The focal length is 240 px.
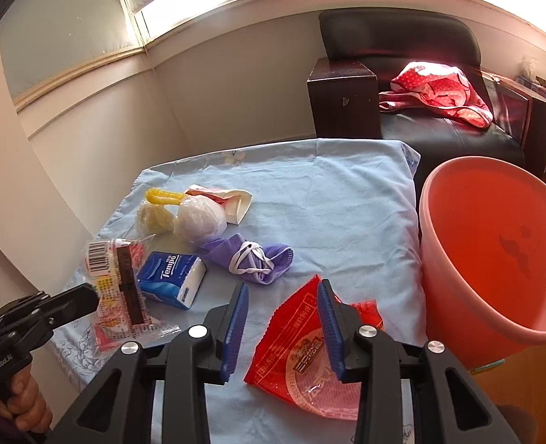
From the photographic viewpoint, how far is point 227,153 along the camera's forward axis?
410 mm

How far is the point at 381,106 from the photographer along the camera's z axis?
2.273 feet

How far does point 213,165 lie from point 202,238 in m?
0.209

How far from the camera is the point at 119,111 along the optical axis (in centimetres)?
93.1

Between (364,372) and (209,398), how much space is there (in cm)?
14.4

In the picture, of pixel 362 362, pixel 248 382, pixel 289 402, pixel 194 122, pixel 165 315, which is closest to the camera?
pixel 362 362

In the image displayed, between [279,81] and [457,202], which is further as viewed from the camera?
[279,81]

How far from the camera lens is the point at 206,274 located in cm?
23.9

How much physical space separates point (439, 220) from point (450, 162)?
67 millimetres

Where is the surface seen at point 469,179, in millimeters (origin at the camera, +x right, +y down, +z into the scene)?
(235, -52, 205)

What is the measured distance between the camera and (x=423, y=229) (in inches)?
6.36

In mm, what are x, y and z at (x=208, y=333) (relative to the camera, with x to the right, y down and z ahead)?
(-23, 39, 74)

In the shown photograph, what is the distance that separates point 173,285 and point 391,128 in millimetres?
698

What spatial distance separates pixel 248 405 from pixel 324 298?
11.0 cm

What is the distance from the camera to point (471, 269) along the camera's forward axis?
25.4cm

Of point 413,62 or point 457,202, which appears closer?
point 457,202

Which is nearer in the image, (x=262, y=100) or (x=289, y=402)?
(x=289, y=402)

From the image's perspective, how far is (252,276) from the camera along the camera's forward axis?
8.13 inches

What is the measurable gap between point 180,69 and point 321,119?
3.537 ft

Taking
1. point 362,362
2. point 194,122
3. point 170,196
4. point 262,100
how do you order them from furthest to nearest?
point 194,122 → point 262,100 → point 170,196 → point 362,362

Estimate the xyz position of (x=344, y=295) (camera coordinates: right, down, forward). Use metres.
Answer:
(0.058, 0.060, 0.181)

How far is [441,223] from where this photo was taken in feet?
0.717

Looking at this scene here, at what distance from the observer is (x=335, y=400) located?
4.25 inches
